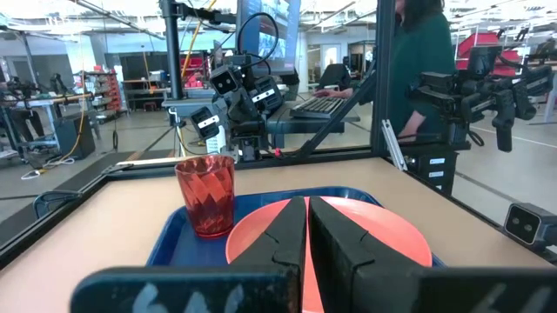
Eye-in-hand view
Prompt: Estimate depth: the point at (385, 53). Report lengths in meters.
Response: About 0.780 meters from the camera.

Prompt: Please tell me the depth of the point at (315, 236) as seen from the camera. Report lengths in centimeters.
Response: 8.9 centimeters.

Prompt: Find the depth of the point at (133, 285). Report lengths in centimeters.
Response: 3.5 centimeters, roughly.

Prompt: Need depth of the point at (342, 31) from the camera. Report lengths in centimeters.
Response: Close to 488.9 centimeters.

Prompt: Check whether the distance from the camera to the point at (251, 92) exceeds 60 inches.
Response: No

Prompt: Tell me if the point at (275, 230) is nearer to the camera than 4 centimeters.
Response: No

